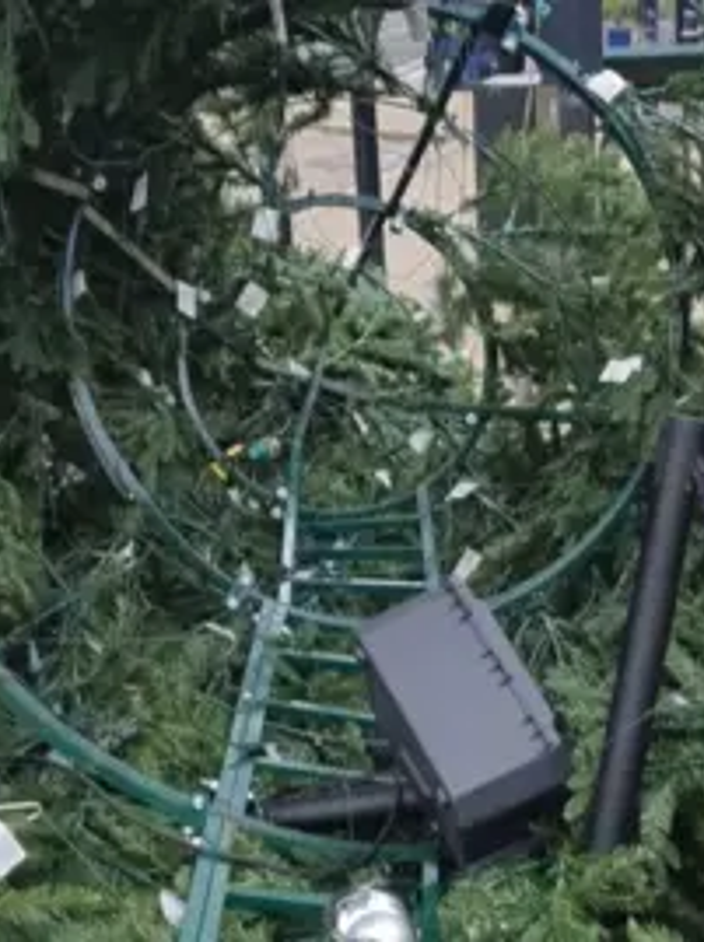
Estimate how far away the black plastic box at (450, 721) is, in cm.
266.6
